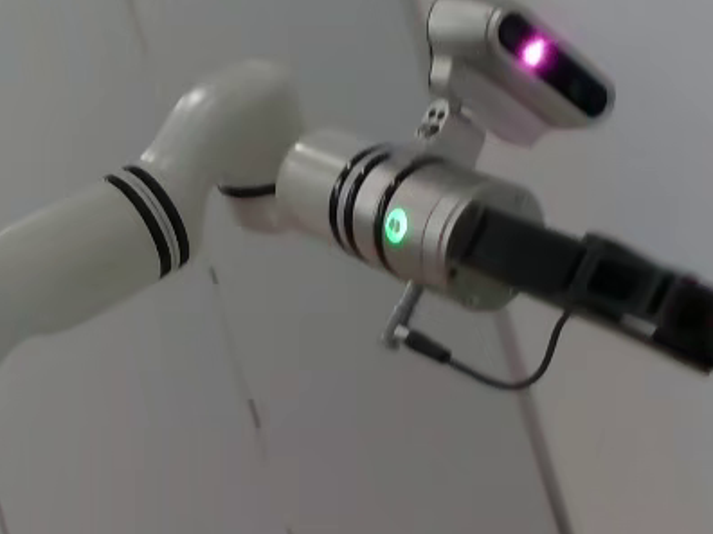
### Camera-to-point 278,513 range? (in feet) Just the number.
4.9

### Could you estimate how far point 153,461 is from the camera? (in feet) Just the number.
4.9

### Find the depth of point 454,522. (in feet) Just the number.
5.0

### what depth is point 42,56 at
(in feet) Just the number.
4.8

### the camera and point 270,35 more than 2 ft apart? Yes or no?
Yes

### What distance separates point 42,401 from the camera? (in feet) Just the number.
4.9

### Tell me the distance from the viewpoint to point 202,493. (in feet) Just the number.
4.9

